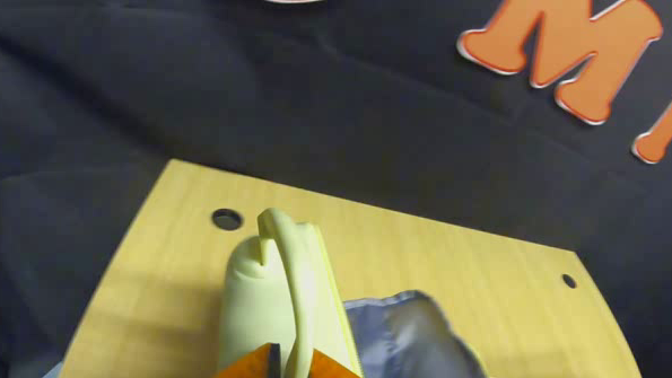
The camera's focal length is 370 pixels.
which is nearer, the spot at pixel [22, 273] or the spot at pixel [151, 97] spot at pixel [151, 97]
Please tell me the depth of the spot at pixel [199, 17] as seen from the camera. [cm] 45.1
depth of the spot at pixel [522, 331]
[cm] 58.1
depth of the spot at pixel [532, 97]
[cm] 54.3
